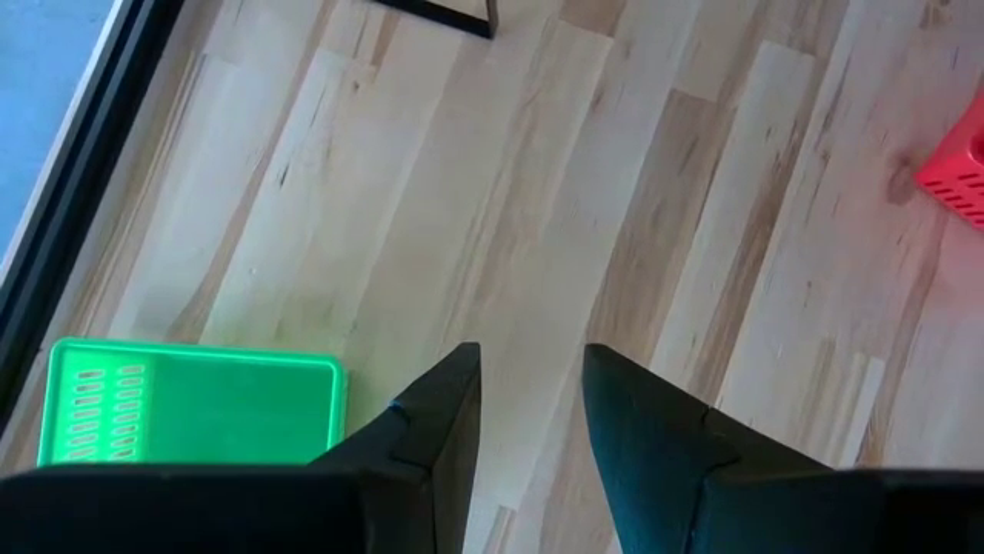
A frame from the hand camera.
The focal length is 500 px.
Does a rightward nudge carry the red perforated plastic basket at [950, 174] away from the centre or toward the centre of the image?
Away from the centre.
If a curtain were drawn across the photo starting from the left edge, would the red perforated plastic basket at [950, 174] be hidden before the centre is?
No.
